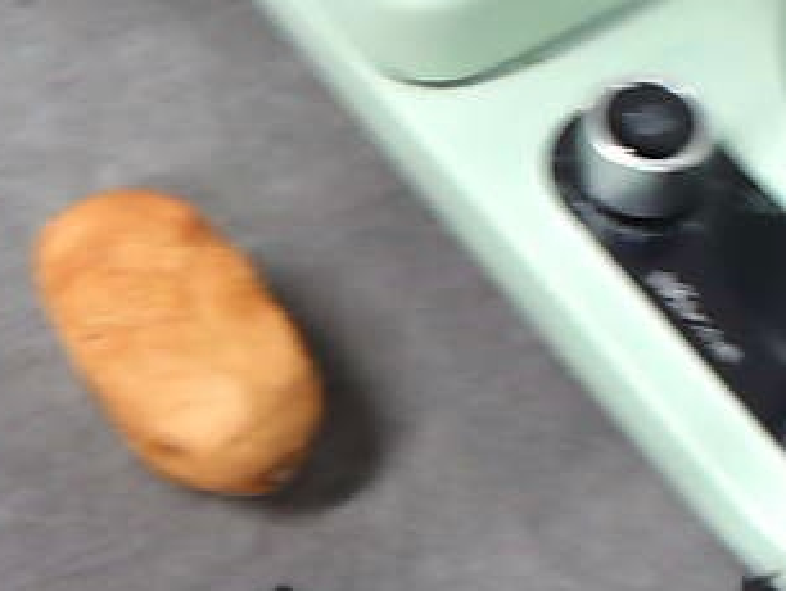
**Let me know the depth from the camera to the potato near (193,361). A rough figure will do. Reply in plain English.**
The depth is 286 mm.

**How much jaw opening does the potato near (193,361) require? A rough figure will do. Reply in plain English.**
Something like 49 mm.

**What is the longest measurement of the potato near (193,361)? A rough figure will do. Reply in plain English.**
close to 93 mm

